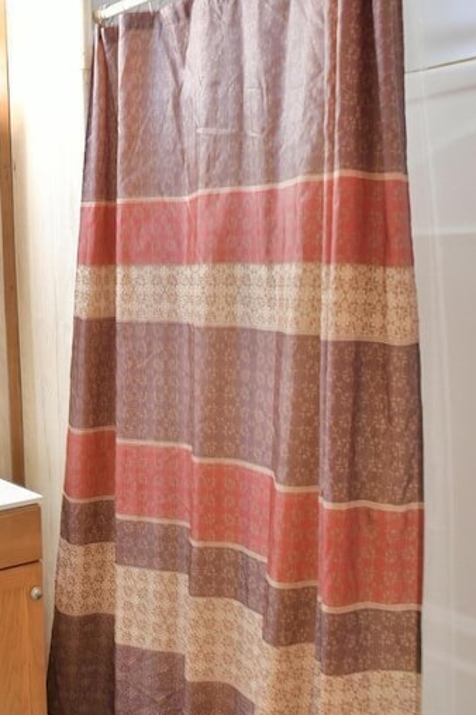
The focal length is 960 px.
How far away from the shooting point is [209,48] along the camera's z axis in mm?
2041

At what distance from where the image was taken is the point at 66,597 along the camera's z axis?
97.0 inches

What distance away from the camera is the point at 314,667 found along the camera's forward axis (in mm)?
1844

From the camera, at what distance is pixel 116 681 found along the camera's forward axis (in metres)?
2.36

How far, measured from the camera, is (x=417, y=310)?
1704 mm

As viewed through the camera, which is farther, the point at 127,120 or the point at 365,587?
the point at 127,120

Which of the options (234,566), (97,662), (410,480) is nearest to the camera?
(410,480)

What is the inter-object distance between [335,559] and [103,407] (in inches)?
35.1

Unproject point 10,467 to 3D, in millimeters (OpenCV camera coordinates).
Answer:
(-710, 345, 2935)

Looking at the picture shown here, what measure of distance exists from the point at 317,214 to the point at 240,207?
9.5 inches

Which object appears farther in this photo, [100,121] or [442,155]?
[100,121]

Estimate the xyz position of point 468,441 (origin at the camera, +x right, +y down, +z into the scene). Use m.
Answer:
(0.42, 0.16, 1.81)

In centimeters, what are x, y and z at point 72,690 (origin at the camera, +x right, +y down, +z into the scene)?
(-44, 89, 252)

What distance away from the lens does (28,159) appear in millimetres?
2750

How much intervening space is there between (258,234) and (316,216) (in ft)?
0.59

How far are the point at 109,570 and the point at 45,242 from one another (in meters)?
0.95

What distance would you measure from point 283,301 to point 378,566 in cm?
53

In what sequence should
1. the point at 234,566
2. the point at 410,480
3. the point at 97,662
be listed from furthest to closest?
the point at 97,662 > the point at 234,566 > the point at 410,480

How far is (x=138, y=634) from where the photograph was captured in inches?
90.3

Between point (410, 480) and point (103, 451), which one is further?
point (103, 451)

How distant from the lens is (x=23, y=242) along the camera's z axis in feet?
9.25

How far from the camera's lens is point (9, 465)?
2.93 meters

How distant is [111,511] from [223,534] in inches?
17.4
